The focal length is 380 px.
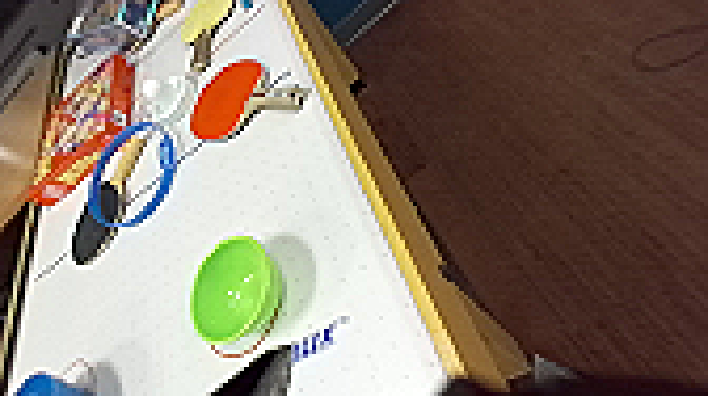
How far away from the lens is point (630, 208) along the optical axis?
91.1cm

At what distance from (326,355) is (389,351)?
0.065m

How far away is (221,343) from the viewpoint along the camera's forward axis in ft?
1.200

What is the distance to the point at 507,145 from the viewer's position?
3.765ft

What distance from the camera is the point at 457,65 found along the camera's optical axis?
1.382 m

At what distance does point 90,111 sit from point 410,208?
735 mm

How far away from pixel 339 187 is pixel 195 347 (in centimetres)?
25.2

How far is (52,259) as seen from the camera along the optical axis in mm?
734

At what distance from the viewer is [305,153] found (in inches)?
18.68

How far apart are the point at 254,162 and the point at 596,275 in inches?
32.94

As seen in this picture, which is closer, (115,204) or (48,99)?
(115,204)

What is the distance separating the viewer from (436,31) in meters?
1.512

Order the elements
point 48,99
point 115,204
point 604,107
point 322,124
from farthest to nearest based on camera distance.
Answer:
point 48,99
point 604,107
point 115,204
point 322,124

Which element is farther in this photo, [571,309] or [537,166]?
[537,166]

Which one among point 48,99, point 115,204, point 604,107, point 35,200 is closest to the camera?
point 115,204

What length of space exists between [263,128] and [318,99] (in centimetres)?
9.7

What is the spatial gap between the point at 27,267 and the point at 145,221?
37.7 centimetres

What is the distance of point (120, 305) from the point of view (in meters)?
0.558

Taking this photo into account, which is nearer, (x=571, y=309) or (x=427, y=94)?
(x=571, y=309)

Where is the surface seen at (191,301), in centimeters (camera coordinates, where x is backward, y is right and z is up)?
(-40.3, -17.1, -11.0)

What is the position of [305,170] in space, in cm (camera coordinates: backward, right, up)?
(-46.2, -5.8, 3.3)

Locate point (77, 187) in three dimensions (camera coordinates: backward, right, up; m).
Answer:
(-0.810, -0.587, 0.022)

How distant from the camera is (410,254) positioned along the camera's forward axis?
33.2cm
